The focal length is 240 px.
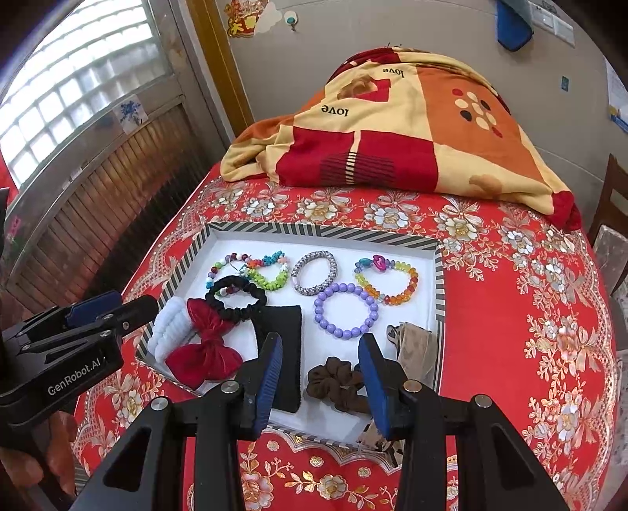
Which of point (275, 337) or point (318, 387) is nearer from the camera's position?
point (275, 337)

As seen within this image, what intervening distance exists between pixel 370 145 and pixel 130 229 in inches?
21.63

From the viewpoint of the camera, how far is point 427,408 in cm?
6.5

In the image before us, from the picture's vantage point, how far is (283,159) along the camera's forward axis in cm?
39.9

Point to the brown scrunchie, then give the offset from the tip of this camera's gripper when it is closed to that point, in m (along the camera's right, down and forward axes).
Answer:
(338, 383), offset (0.018, 0.054, 0.066)

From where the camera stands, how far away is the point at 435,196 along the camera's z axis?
0.348 meters

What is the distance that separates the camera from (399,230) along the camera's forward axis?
319 mm

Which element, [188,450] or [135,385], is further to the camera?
[135,385]

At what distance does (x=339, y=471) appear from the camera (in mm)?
170

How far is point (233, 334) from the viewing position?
0.267m

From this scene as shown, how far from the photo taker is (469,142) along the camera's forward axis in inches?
12.46

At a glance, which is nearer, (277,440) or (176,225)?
(277,440)

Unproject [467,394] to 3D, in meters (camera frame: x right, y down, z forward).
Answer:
(0.151, 0.115, 0.187)

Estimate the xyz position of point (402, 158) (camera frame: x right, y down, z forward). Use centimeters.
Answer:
(13.6, -19.1, 33.4)

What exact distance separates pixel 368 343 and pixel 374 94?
1.627ft

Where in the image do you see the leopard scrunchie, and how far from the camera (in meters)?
(414, 342), 0.193 meters

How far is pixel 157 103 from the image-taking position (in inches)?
15.15

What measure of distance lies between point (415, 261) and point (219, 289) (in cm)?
24.4

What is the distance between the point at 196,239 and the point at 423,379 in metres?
0.338
